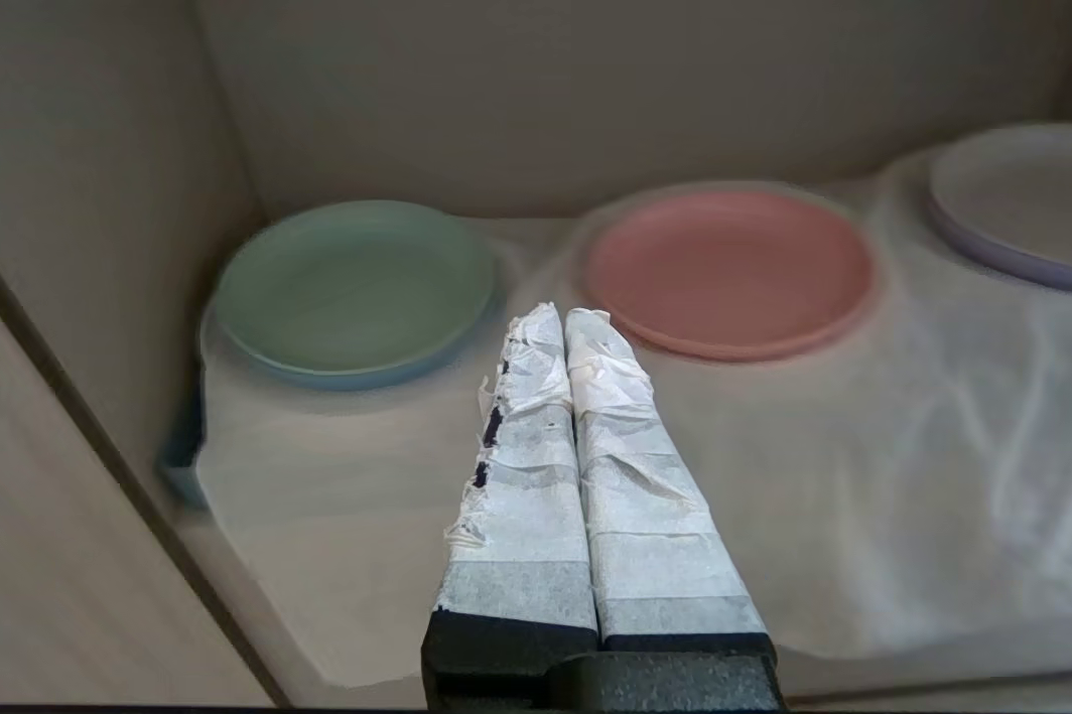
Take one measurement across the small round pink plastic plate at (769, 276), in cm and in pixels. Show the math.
Physical span ≈ 20.2 cm
Opposite edges: (586, 276), (875, 276)
Span in pixels = 875 − 586 = 289 px
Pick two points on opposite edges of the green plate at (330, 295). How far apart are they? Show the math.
Physical span ≈ 19.1 cm
Opposite edges: (215, 300), (492, 289)
Span in pixels = √((492 − 215)² + (300 − 289)²) = 277 px
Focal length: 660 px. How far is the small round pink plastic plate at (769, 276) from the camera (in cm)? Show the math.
Distance from the camera = focal length × physical span ÷ span in pixels = 660 × 20.2 ÷ 289 = 46.1 cm
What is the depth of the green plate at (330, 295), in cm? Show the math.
Distance from the camera = focal length × physical span ÷ span in pixels = 660 × 19.1 ÷ 277 = 45.5 cm
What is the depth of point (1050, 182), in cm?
51.8
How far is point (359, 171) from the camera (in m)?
0.645
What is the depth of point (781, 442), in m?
0.418
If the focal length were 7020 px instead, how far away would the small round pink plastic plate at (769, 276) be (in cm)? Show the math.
Distance from the camera = focal length × physical span ÷ span in pixels = 7020 × 20.2 ÷ 289 = 490.7 cm
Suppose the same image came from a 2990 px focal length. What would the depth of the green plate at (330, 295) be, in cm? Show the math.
Distance from the camera = focal length × physical span ÷ span in pixels = 2990 × 19.1 ÷ 277 = 206.2 cm
